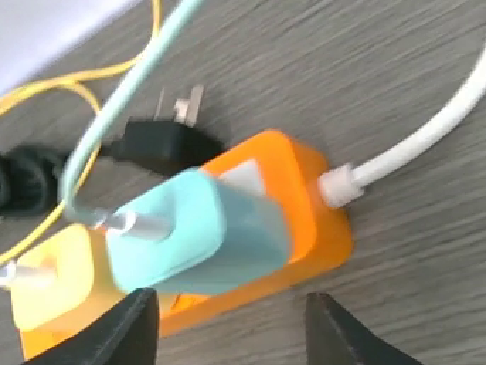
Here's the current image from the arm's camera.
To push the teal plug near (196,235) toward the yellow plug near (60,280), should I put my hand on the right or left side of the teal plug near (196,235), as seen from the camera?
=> Right
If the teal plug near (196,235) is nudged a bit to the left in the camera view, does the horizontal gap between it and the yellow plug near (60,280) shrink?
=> Yes
